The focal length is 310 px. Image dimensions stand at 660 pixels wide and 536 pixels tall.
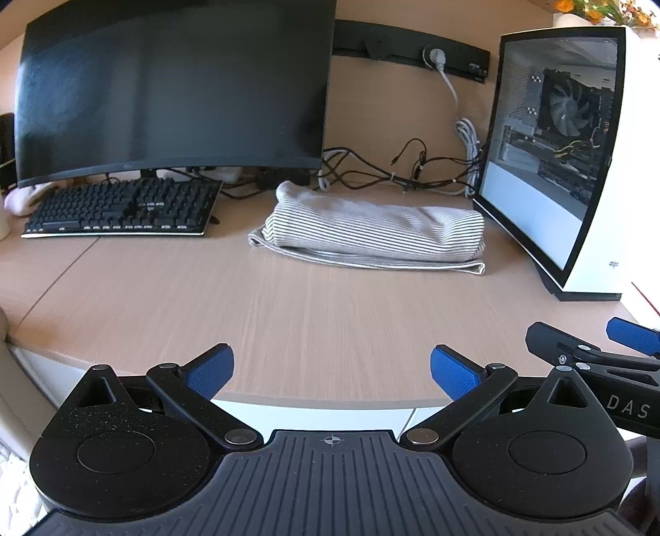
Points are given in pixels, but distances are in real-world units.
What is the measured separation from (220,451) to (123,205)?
0.522 meters

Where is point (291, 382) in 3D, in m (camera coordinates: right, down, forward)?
(-0.033, 0.095, 0.250)

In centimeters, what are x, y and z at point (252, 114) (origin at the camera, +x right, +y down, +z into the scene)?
(-12.2, -24.3, 42.7)

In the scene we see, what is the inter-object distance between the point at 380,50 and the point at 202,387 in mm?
663

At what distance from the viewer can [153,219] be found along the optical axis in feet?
1.382

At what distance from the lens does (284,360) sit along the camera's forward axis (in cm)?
26.9

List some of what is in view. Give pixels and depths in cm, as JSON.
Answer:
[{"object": "white computer case", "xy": [578, 157], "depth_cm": 31.5}, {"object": "wooden desk", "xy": [289, 313], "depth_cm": 31.9}, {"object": "striped grey-and-white garment", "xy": [371, 233], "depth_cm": 37.9}, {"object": "black monitor", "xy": [173, 87], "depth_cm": 39.7}]

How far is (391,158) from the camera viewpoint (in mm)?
661

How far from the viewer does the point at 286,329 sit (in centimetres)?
30.1

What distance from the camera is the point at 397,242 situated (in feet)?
1.244

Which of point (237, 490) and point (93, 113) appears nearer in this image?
point (237, 490)

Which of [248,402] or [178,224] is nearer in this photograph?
[248,402]

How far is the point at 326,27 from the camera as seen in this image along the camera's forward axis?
1.181 feet

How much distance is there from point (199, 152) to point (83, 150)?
0.921 ft

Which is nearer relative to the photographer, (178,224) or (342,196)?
(178,224)

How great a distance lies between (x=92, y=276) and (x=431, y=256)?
1.521ft

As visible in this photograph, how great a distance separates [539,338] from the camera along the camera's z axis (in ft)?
0.468

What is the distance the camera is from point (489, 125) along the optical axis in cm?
55.6
